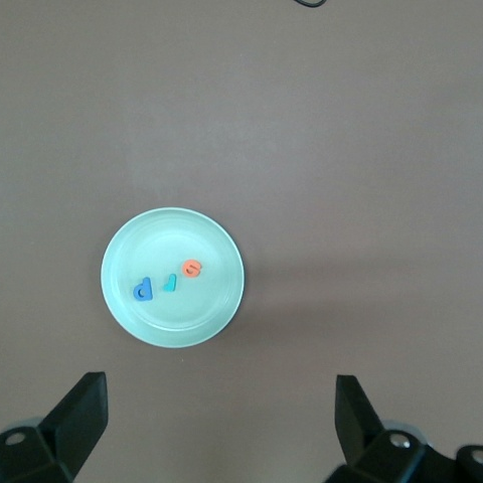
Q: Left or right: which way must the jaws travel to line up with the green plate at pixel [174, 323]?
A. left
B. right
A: A
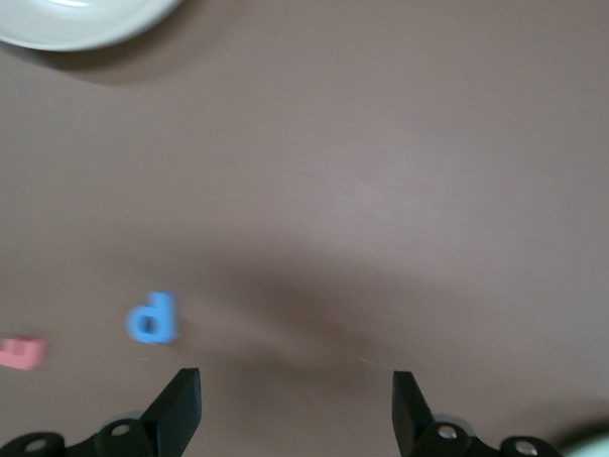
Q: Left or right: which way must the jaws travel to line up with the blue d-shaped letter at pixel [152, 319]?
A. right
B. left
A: B
